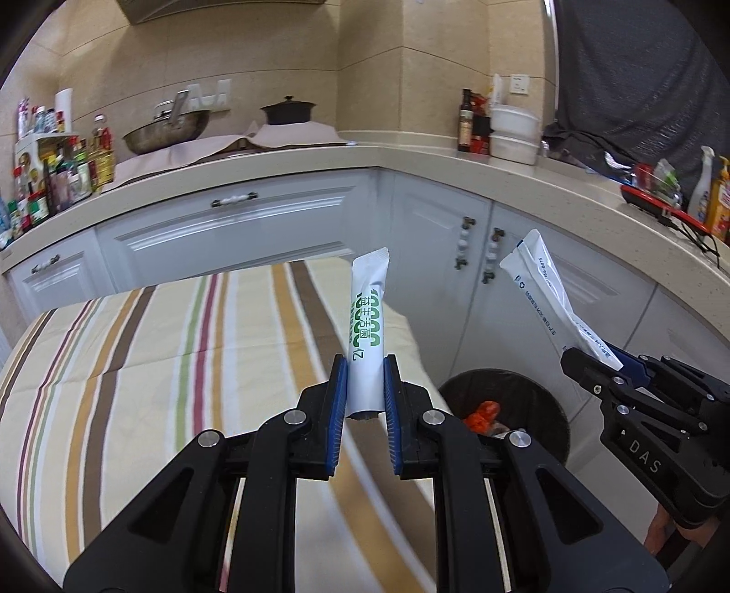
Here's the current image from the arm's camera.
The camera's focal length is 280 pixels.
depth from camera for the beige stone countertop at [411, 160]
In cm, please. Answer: 60.8 cm
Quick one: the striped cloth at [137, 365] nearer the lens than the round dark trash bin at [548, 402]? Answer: yes
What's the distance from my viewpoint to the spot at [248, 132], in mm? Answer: 857 mm
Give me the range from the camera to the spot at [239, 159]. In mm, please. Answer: 546 mm
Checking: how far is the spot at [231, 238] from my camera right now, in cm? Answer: 64.3 cm
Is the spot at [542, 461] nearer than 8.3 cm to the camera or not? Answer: yes
